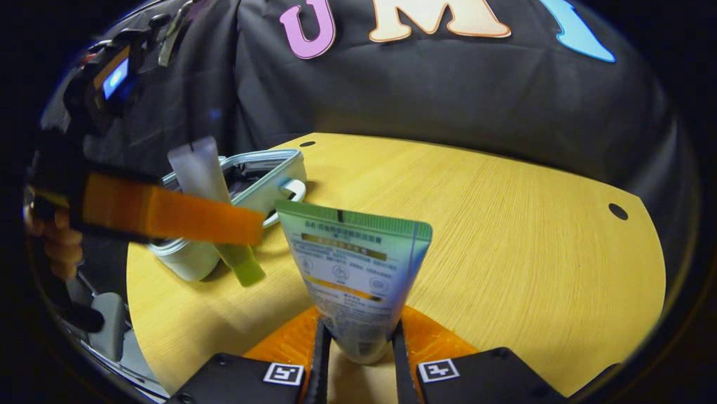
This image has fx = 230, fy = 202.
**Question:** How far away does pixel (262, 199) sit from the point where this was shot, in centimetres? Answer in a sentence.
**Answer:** That's 32.2 cm.

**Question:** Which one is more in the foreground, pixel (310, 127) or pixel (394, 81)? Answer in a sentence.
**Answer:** The nearer one is pixel (394, 81).

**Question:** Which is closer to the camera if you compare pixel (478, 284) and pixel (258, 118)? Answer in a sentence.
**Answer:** I'd say pixel (478, 284).

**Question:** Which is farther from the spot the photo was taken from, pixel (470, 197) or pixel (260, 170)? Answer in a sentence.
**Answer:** Pixel (260, 170) is the farther one.

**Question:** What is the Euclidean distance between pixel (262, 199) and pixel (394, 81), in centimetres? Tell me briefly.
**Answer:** Somewhere around 48.3 cm.

